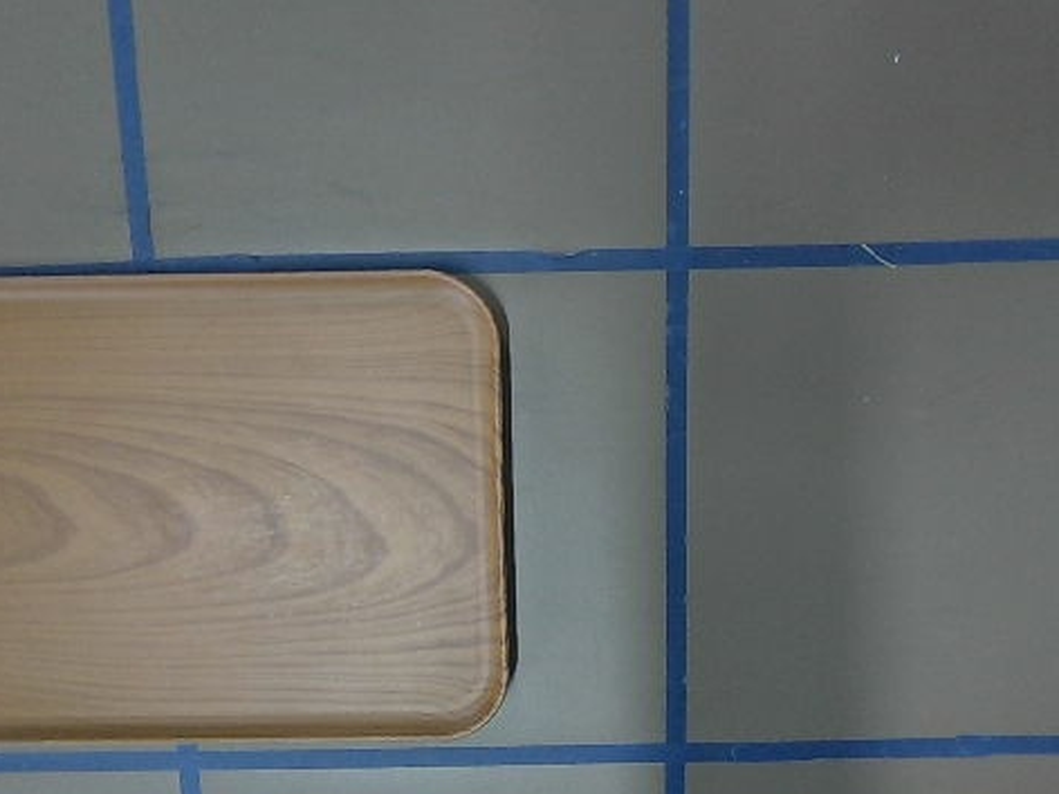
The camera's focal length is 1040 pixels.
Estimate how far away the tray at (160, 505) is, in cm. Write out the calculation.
Real size: about 22.5 cm
Edge pixels: (172, 276), (179, 738)
Size in pixels = sqrt((179 - 172)^2 + (738 - 276)^2) = 462 px
Distance from the camera = focal length * real size / size in pixels = 1040 * 22.5 / 462 = 50.6 cm
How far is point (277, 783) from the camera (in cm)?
51.9
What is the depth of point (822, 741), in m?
0.513
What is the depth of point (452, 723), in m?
0.511
